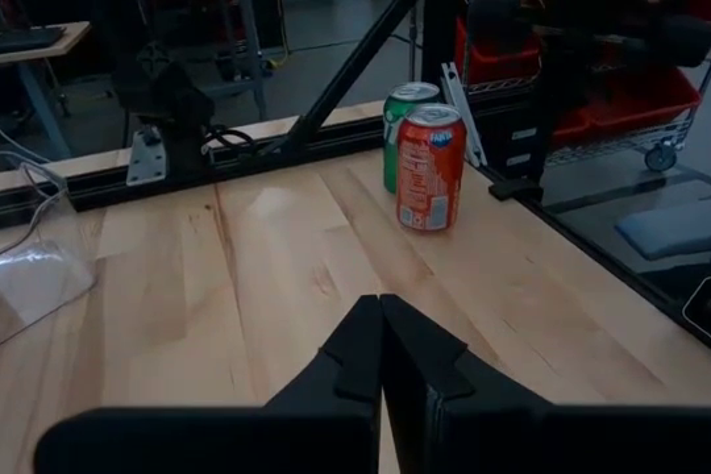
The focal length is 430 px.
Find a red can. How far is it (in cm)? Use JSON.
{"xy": [432, 131], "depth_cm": 39.2}
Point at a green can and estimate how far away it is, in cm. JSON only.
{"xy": [415, 92], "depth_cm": 45.1}
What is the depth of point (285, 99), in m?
3.263
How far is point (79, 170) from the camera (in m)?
0.642
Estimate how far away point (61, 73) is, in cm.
346.5
